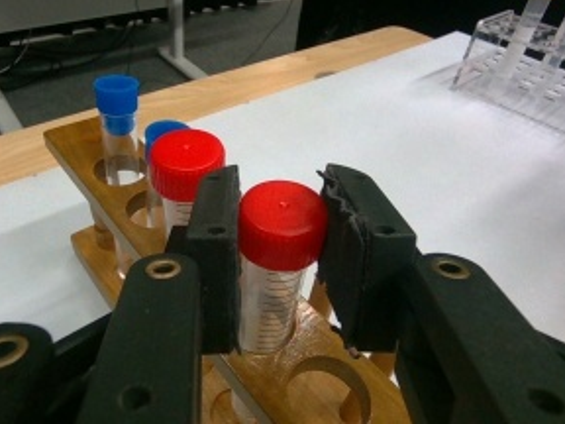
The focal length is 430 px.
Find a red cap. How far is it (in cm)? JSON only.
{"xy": [283, 212], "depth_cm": 9.2}
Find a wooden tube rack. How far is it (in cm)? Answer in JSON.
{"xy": [295, 383], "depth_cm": 12.0}
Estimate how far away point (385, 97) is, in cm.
44.0
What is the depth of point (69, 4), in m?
1.533
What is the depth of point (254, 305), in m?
0.101
